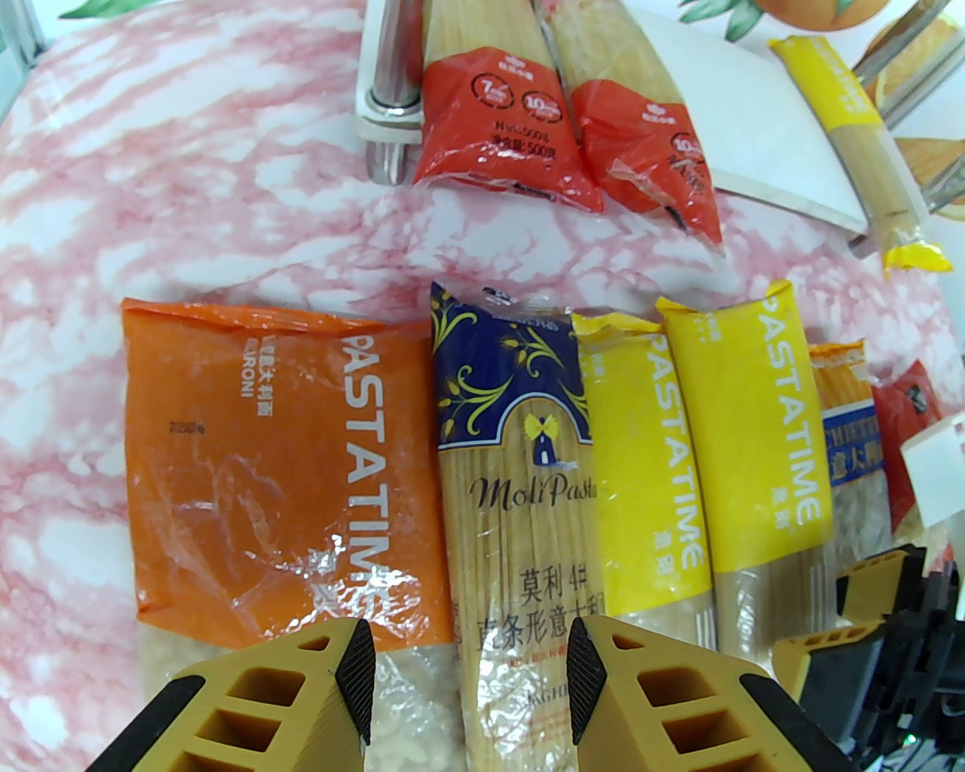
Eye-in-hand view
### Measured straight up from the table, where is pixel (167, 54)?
Its height is 0 cm.

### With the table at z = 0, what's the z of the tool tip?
The drop is 15 cm.

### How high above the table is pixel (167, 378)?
It's 5 cm up.

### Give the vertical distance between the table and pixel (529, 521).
It's 5 cm up.

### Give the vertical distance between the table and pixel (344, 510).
It's 5 cm up.

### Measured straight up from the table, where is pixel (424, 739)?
It's 3 cm up.

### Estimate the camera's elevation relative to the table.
It's 25 cm up.

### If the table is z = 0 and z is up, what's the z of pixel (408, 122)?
Its height is 7 cm.

